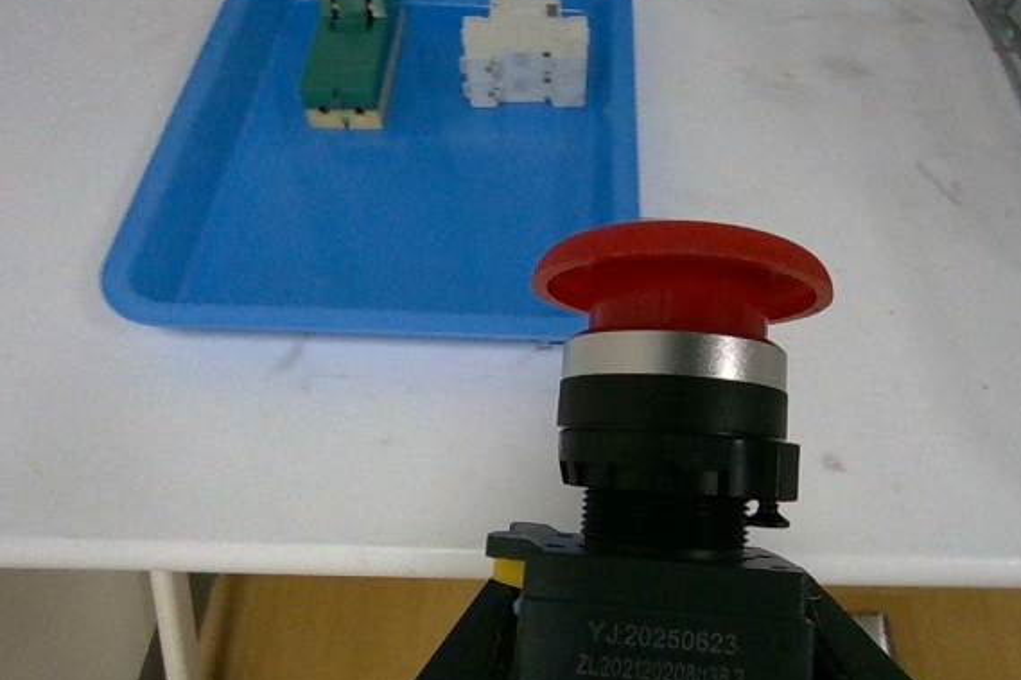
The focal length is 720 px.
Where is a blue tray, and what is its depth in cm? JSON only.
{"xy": [270, 223], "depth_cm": 39.4}
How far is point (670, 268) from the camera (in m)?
0.080
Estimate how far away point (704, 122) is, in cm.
44.8
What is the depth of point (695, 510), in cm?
7.9
